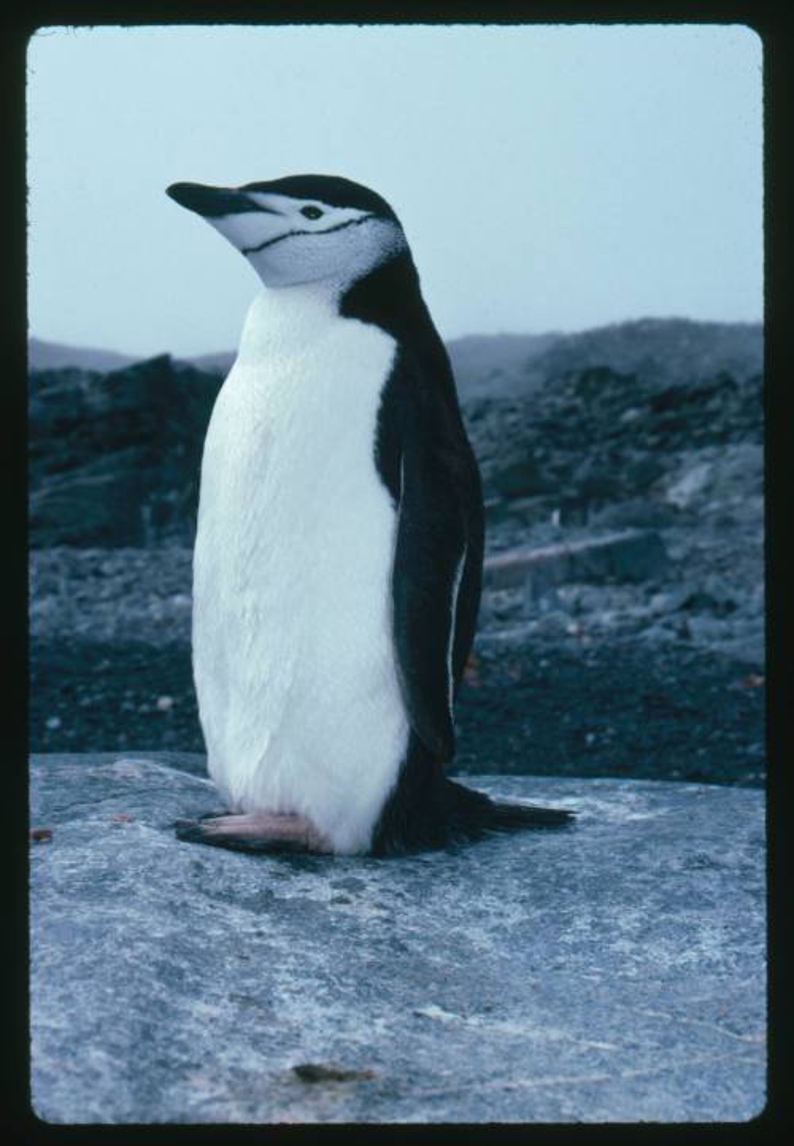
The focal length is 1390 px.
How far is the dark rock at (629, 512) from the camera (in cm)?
630.1
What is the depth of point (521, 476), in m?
7.055
